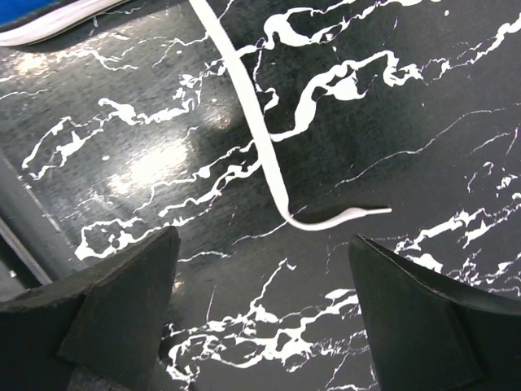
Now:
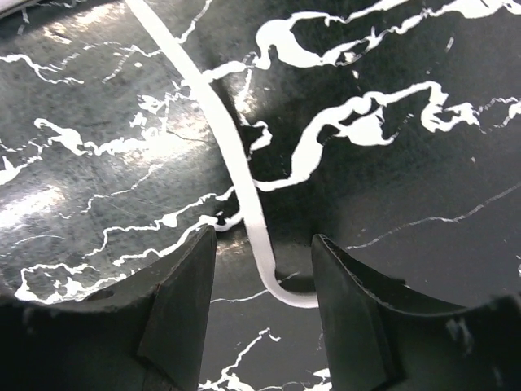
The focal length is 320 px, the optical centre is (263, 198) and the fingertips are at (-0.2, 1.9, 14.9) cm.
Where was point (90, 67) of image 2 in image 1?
[143, 56]
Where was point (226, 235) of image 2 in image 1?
[249, 180]
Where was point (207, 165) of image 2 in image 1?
[232, 125]
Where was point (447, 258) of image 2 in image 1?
[415, 183]
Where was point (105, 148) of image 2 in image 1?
[153, 118]
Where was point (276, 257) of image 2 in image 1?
[289, 194]
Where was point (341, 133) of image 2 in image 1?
[328, 92]
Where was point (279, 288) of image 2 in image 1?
[293, 220]
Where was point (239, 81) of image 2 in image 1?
[253, 59]
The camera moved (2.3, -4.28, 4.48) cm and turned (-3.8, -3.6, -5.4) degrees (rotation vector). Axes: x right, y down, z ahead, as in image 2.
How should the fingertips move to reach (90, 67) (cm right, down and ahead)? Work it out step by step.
Same point in image 1: (143, 56)
Lens distortion: small
Corrected for the turn = (143, 56) rotated by (3.8, 3.6, 5.4) degrees = (177, 23)
Shift in x = 177 - 90 = 87 px
Pixels from centre = 177 - 263 = -86 px
Depth = (focal length * move right - pixels from centre * move ahead) / shift = (320 * 2.3 - (-86) * 4.48) / 87 = (736 - (-385.28)) / 87 = 1121.28 / 87 = 12.9 cm
Right of the camera ≈ -7.1 cm
Down from the camera ≈ -5.4 cm
Offset = (right, down, depth) - fingertips = (-7.1, -5.4, 12.9) - (-0.2, 1.9, 14.9) = (-6.9, -7.3, -2.0) cm
Would the fingertips close on that exact spot? no
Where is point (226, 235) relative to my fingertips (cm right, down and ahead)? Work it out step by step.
Same point in image 1: (249, 180)
Lens distortion: small
Corrected for the turn = (249, 180) rotated by (3.8, 3.6, 5.4) degrees = (272, 158)
Shift in y = 158 - 235 = -77 px
Pixels from centre = 158 - 198 = -40 px
Depth = (focal length * move down - pixels from centre * move ahead) / shift = (320 * (-4.28) - (-40) * 4.48) / (-77) = (-1369.6 - (-179.2)) / (-77) = -1190.4 / (-77) = 15.5 cm
Right of the camera = (x - centre x) * depth / focal length = (226 - 263) * 15.5 / 320 = -1.8 cm
Down from the camera = (y - centre y) * depth / focal length = (235 - 198) * 15.5 / 320 = 1.8 cm
Offset = (right, down, depth) - fingertips = (-1.8, 1.8, 15.5) - (-0.2, 1.9, 14.9) = (-1.6, -0.1, 0.6) cm
Would the fingertips close on that exact spot? yes
